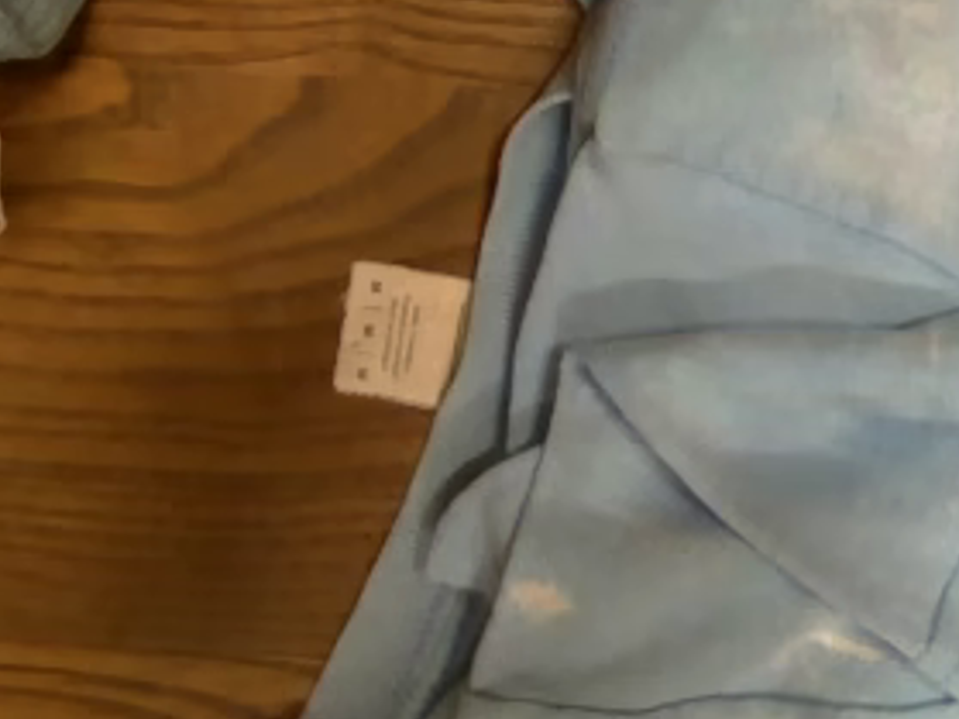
(1) Measure the width of the small white tag at 390,366 from the image. I need it in centimeters.
Solution: 2.3
(2) Depth estimate for the small white tag at 390,366, please. I need it in centimeters.
Solution: 22.6
